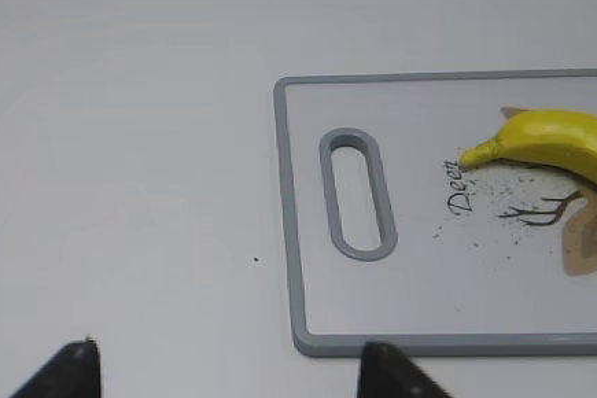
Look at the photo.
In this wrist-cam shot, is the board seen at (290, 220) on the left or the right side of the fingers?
right
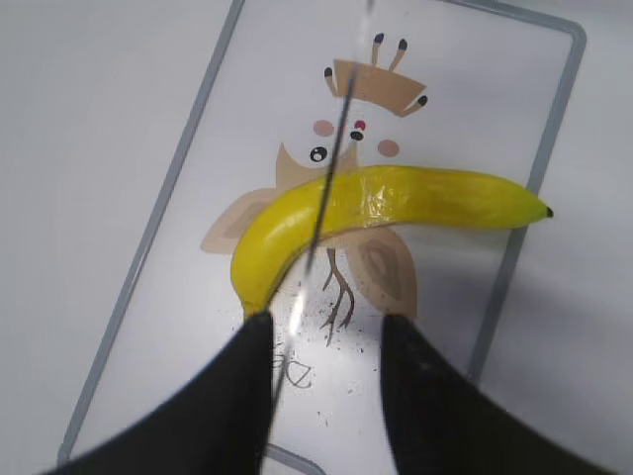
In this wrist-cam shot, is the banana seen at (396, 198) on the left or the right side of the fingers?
right
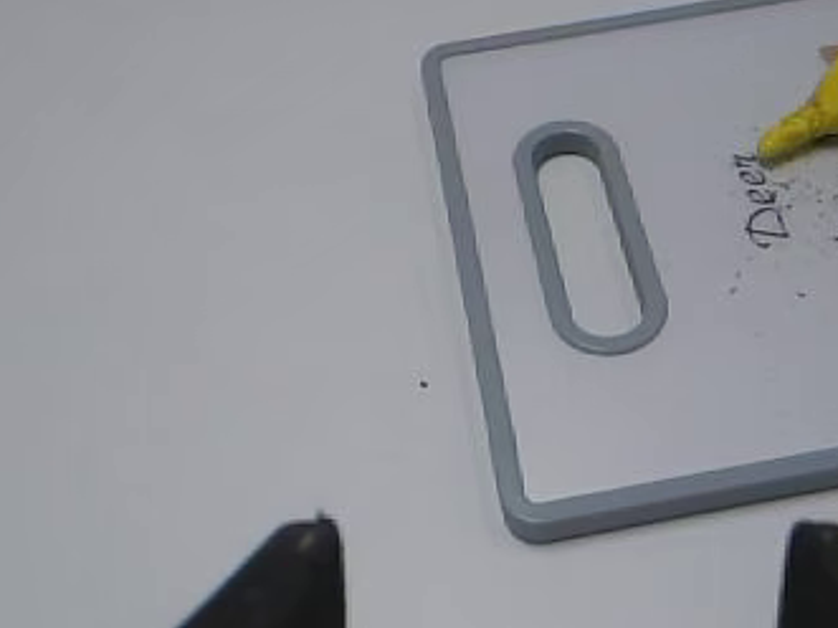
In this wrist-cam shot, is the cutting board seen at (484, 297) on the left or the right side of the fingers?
left
